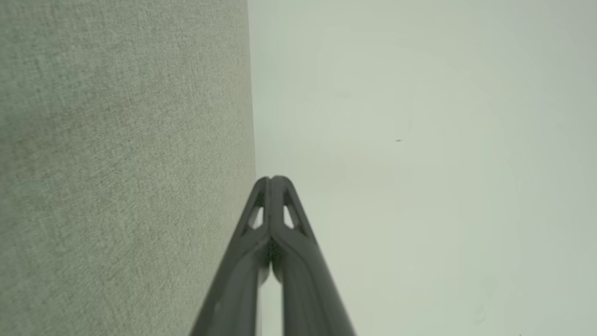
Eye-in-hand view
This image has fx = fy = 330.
Find the distance between the point at (x=578, y=57) and the camera. [centimetres] Answer in JSON.
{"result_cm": 42.5}
If you measured straight from the point at (x=540, y=191) to the point at (x=338, y=1) with a ruler, what would you get (centimetres)? Answer in JSON.
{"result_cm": 38.0}
Depth estimate for the point at (x=338, y=1), please. [centimetres] Answer in JSON.
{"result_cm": 42.9}
